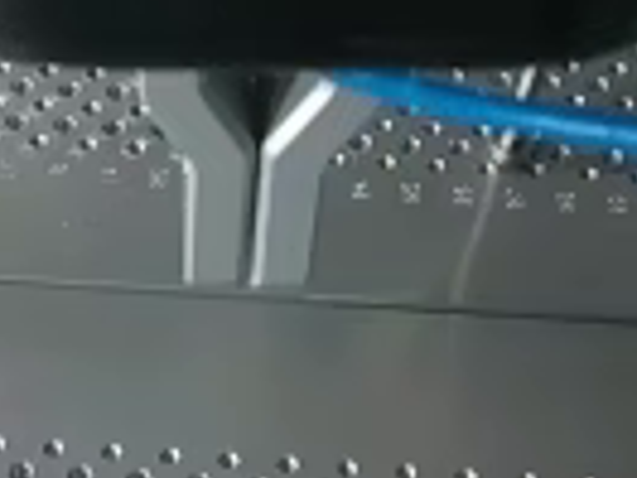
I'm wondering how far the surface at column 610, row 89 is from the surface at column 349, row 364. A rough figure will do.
The distance of the surface at column 349, row 364 from the surface at column 610, row 89 is about 7 in.
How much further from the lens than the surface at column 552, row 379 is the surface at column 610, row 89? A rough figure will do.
Seen from the camera, the surface at column 610, row 89 lies further off than the surface at column 552, row 379 by about 4 in.
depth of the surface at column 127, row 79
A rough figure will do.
The distance from the camera to the surface at column 127, row 79 is 24 in.
